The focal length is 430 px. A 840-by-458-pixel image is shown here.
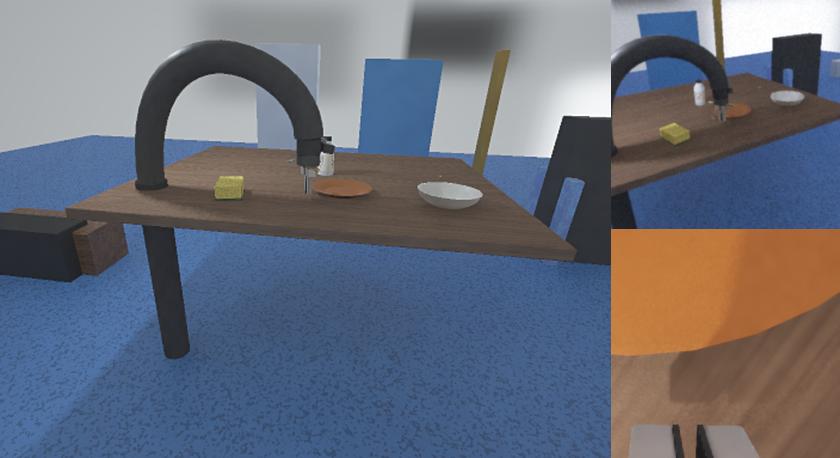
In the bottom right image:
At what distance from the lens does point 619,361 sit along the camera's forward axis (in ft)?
0.397

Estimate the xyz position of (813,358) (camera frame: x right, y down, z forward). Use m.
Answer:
(0.025, 0.004, 0.131)

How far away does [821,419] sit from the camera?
0.135 meters

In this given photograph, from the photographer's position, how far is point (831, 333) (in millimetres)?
131

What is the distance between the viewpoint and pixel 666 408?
126 millimetres

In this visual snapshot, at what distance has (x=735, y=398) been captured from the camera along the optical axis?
0.424 ft

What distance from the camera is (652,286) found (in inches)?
4.15

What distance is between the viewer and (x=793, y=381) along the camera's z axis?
5.17 inches

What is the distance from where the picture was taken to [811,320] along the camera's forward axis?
12.9 cm

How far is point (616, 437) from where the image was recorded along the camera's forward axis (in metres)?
0.125
